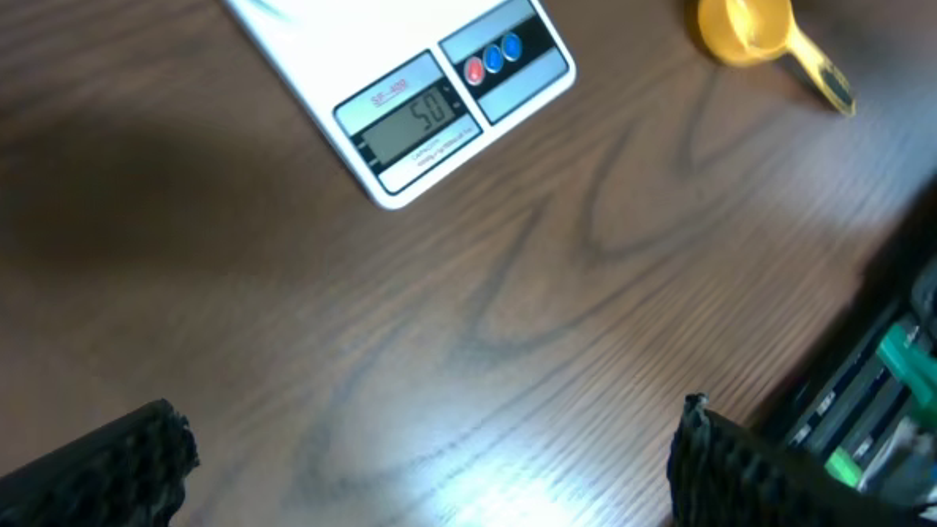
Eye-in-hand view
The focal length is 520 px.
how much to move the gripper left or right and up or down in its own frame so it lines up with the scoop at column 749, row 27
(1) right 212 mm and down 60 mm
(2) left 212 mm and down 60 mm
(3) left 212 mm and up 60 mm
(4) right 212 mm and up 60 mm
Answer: 4
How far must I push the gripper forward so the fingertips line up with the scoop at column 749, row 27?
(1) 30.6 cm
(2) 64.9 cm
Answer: 1
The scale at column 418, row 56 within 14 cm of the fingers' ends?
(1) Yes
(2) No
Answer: 2
